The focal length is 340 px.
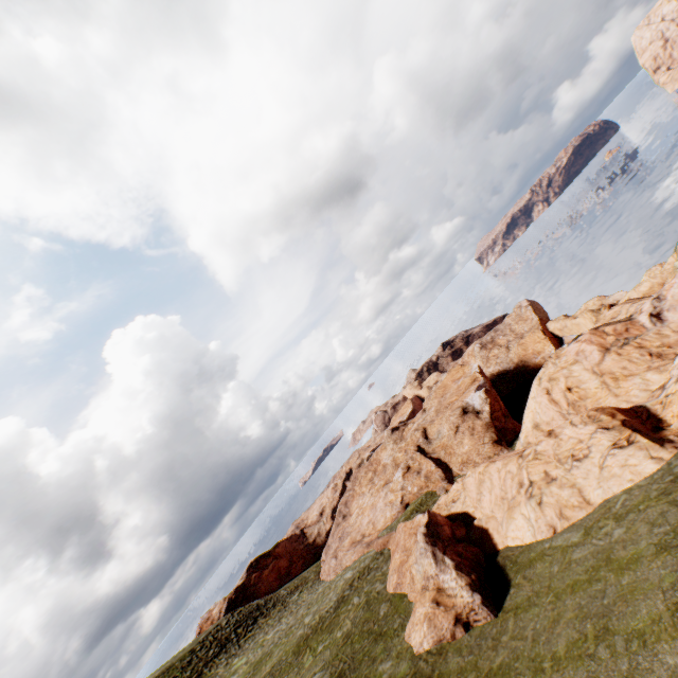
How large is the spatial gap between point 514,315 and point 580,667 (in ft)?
232

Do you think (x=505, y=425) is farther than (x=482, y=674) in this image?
Yes

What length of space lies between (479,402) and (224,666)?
4061cm

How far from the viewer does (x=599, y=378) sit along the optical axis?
23.5 metres

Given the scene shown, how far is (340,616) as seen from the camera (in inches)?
1037

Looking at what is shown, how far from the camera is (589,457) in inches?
701

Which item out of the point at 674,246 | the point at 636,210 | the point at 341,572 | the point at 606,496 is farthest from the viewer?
the point at 636,210

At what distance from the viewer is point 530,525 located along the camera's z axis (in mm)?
18984

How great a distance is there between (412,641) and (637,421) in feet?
53.3

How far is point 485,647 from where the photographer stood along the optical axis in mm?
14000

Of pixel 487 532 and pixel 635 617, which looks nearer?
pixel 635 617

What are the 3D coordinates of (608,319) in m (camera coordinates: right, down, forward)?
(29.28, -2.13, 36.81)

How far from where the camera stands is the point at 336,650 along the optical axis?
850 inches

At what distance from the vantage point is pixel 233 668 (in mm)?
33844

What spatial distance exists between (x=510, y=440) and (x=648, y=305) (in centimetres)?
1873

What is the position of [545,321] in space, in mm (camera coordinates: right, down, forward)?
(37608, -3190, 61875)

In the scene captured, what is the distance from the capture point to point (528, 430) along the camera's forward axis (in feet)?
90.1

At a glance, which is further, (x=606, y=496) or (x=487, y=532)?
(x=487, y=532)

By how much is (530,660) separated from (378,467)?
53.1 m

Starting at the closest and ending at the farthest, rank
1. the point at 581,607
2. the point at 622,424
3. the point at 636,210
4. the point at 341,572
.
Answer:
the point at 581,607, the point at 622,424, the point at 341,572, the point at 636,210

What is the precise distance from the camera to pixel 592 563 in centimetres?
1315

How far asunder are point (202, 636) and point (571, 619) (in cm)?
5217

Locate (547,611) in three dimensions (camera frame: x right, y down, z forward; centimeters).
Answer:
(799, 1047, 1301)
